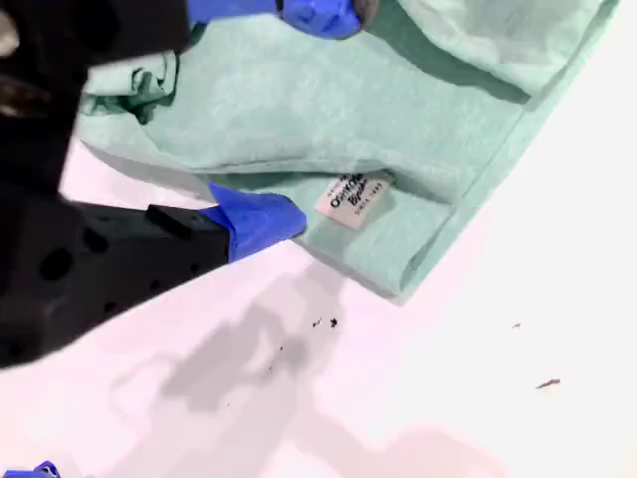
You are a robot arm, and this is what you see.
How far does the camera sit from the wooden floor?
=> I can't find the wooden floor in this picture.
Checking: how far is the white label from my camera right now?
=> It's 12.3 cm away.
